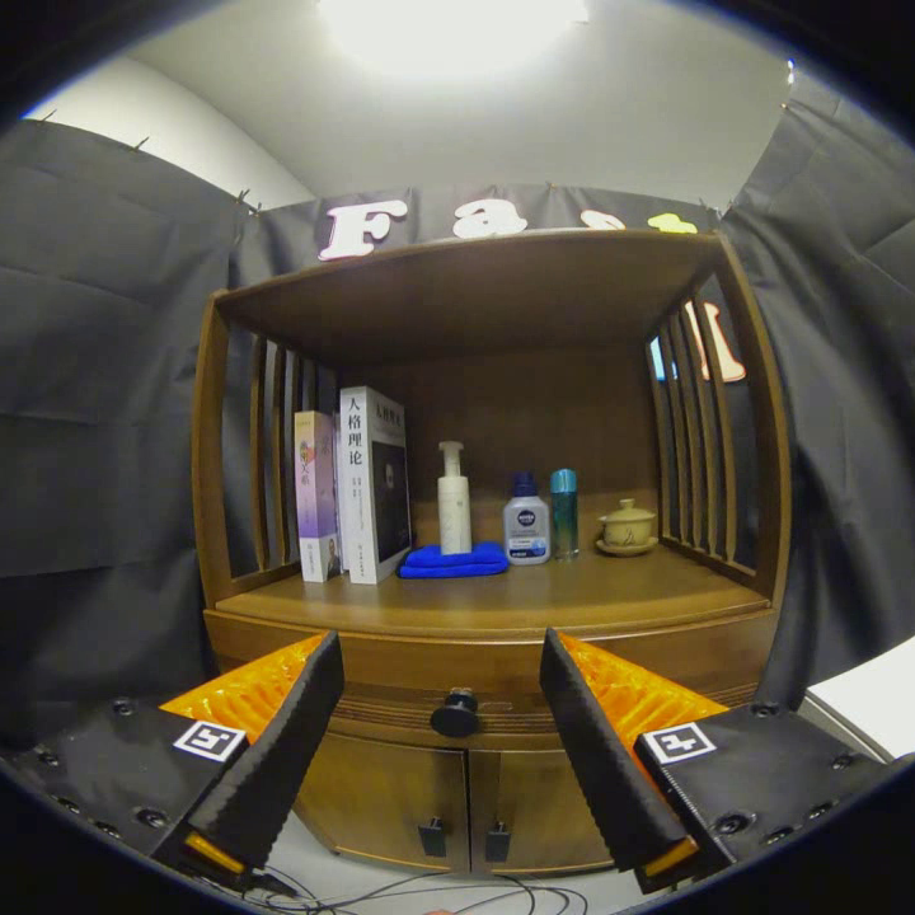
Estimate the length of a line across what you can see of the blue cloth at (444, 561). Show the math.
Physical size ≈ 13.0 cm
Edge pixels: (401, 564), (505, 557)
Size in the image = √((505 − 401)² + (564 − 557)²) = 104 px
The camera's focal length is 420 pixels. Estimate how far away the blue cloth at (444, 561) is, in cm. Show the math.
Depth = focal length × physical size / size in the image = 420 × 13.0 / 104 = 52.5 cm
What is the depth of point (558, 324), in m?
0.538
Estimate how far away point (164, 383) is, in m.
0.840
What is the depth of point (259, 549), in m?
0.464
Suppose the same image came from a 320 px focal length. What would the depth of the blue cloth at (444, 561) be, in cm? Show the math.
Depth = focal length × physical size / size in the image = 320 × 13.0 / 104 = 40.0 cm
